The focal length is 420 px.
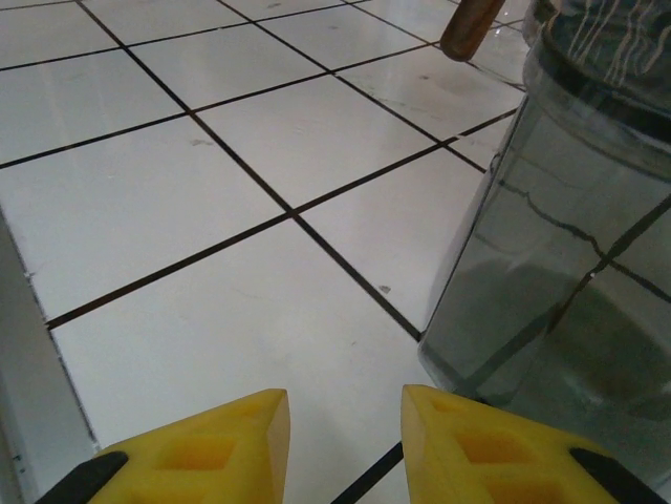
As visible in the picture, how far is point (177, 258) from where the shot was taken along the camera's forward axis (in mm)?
160

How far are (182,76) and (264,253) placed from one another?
159mm

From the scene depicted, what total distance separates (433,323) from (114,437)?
105mm

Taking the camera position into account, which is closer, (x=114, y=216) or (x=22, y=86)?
(x=114, y=216)

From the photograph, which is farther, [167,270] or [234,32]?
[234,32]

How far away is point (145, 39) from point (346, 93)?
0.153 m

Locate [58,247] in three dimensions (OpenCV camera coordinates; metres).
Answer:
(-0.107, -0.004, 0.159)

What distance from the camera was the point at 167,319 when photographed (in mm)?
141

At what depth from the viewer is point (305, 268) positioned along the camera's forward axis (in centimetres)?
16.2

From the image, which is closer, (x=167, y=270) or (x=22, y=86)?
(x=167, y=270)

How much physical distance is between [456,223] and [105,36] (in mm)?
276

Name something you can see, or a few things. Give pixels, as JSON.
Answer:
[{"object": "dripper", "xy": [566, 242]}]

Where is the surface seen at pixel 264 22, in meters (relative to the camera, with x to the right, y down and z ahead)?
(-0.056, -0.185, 0.326)

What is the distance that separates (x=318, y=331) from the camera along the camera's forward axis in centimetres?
14.3

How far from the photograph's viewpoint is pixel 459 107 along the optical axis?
0.846 ft

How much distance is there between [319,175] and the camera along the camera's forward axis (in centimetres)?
20.1

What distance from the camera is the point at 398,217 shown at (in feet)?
0.607

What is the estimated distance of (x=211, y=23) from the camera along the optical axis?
316 millimetres
